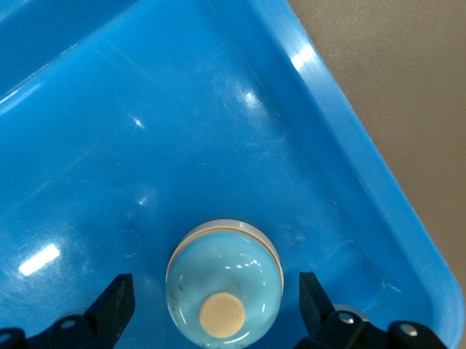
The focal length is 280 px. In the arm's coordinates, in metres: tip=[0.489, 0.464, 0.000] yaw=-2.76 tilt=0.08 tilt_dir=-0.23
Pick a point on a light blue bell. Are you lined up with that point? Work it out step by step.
Light blue bell: at (224, 283)
Going straight down, the gripper lands at: (216, 278)
Offset right in the image ≈ 0.008 m
Offset up in the image ≈ 0.014 m
Image right, in the arm's axes = (cos(yaw), sin(yaw)) = (cos(-2.76), sin(-2.76)) = (-0.928, -0.372)
Image up, in the arm's axes = (-sin(yaw), cos(yaw)) = (0.372, -0.928)
Move = offset right × image right + offset up × image up = 0.008 × (-0.928, -0.372) + 0.014 × (0.372, -0.928) = (-0.002, -0.016) m
Target = tip + move = (0.489, 0.464) + (-0.002, -0.016) = (0.487, 0.448) m
Distance to move = √((-0.002)² + (-0.016)²) = 0.016 m
Lined up (within 0.02 m)? 0.016 < 0.02, so yes
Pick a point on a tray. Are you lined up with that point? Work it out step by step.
Tray: at (349, 167)
Going straight down, the gripper lands at: (216, 278)
Offset right in the image ≈ 0.066 m
Offset up in the image ≈ 0.065 m
Image right, in the arm's axes = (cos(yaw), sin(yaw)) = (cos(-2.76), sin(-2.76)) = (-0.928, -0.372)
Image up, in the arm's axes = (-sin(yaw), cos(yaw)) = (0.372, -0.928)
Move = offset right × image right + offset up × image up = 0.066 × (-0.928, -0.372) + 0.065 × (0.372, -0.928) = (-0.037, -0.085) m
Target = tip + move = (0.489, 0.464) + (-0.037, -0.085) = (0.452, 0.379) m
Distance to move = √((-0.037)² + (-0.085)²) = 0.093 m
Lined up (within 0.02 m)? 0.093 ≥ 0.02, so no
